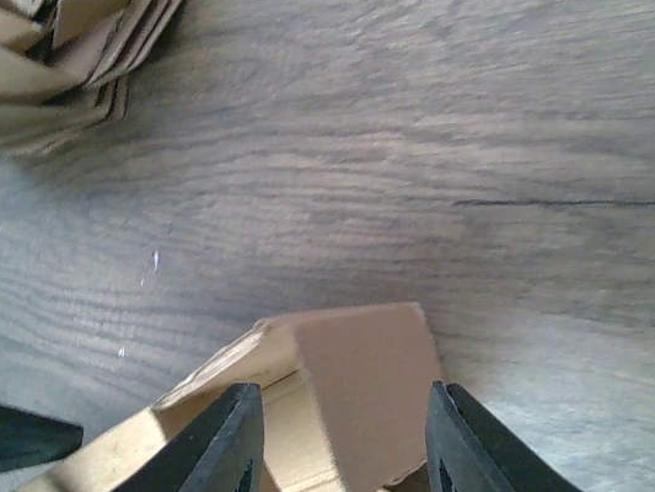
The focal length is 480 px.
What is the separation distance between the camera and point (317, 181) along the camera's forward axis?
0.768ft

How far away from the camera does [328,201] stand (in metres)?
0.229

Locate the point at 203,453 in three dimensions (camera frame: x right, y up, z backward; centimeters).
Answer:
(-1.7, -2.9, -6.7)

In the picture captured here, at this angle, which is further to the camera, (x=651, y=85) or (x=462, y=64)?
(x=462, y=64)

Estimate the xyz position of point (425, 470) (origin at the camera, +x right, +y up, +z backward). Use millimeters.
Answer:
(38, -87, -187)

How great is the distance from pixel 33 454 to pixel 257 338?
12.1cm

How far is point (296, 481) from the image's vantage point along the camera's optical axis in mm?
219

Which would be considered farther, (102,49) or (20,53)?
(20,53)

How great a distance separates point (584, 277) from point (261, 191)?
0.519 feet

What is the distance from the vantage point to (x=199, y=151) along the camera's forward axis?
0.285 metres

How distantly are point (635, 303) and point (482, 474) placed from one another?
120 mm

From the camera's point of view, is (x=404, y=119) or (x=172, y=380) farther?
(x=172, y=380)

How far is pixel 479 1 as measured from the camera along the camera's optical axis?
19.7cm

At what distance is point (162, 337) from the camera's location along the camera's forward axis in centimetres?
28.4

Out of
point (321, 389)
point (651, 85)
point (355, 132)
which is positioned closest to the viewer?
point (321, 389)

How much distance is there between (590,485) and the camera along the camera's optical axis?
0.157 meters

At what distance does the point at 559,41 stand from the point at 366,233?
0.108 metres

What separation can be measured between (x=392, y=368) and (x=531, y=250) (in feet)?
0.228

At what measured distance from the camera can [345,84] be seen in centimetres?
23.1

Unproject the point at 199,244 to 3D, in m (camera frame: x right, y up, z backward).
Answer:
(-0.073, 0.001, -0.276)

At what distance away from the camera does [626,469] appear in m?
0.152

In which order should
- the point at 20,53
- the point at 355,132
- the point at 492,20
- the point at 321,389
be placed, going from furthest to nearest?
1. the point at 20,53
2. the point at 355,132
3. the point at 492,20
4. the point at 321,389

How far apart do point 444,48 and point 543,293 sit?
11.1 cm
